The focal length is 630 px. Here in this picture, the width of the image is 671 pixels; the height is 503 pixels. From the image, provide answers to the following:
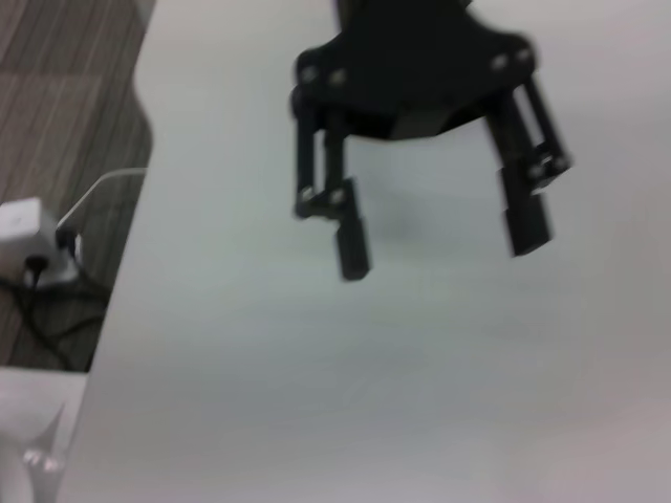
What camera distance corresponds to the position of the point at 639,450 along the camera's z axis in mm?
285

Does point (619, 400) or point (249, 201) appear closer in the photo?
point (619, 400)

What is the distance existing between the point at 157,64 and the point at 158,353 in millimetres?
191

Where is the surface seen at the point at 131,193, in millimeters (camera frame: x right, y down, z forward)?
(-417, -118, 1264)

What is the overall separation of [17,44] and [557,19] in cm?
142.0

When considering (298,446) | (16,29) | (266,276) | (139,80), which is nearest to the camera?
(298,446)

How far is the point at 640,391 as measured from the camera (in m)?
0.297

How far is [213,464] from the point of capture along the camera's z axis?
28.6 centimetres

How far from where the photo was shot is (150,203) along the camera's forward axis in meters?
0.351

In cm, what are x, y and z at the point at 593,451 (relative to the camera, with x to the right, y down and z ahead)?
(11.2, 8.8, 28.5)

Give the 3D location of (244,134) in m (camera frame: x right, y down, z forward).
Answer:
(-0.057, -0.069, 0.372)

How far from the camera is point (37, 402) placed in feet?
2.619

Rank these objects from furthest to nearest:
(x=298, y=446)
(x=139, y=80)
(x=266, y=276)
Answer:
1. (x=139, y=80)
2. (x=266, y=276)
3. (x=298, y=446)

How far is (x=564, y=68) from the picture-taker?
0.390 m

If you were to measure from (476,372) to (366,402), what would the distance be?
0.179 ft

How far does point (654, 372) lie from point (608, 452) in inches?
1.82

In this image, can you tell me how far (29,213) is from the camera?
1.070 metres

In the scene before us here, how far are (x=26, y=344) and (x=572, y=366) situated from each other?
104.9cm

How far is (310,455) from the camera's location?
0.287m

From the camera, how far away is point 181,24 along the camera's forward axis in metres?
0.416

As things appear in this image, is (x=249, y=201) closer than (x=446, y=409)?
No

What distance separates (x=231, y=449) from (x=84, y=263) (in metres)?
1.002

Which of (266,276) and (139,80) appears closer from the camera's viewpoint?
(266,276)
